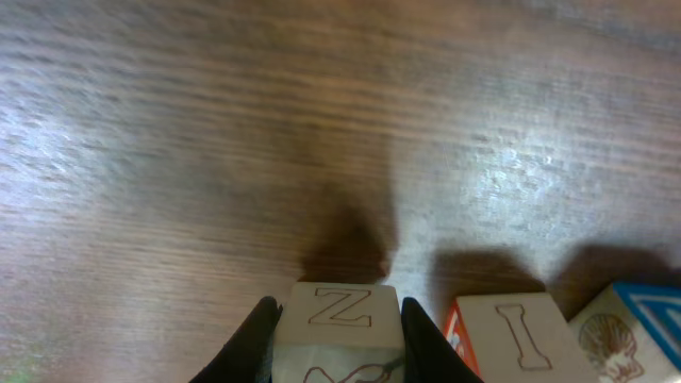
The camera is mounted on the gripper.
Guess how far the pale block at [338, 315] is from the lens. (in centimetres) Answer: 8.6 cm
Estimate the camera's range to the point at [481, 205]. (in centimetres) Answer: 8.9 cm
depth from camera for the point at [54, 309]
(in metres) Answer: 0.112 m
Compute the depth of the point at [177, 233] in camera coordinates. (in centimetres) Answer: 9.3 cm
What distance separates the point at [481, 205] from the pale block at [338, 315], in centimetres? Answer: 4.6 cm
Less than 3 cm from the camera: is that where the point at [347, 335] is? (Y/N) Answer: N
